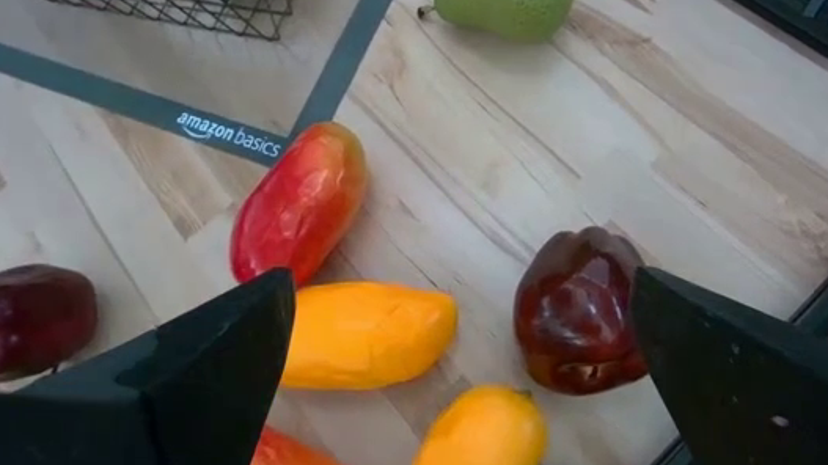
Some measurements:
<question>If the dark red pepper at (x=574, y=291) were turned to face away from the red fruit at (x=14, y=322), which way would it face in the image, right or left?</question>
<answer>right</answer>
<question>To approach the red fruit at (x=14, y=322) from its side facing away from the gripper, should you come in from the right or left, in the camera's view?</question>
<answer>left</answer>
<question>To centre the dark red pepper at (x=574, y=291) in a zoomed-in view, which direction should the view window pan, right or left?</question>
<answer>right</answer>
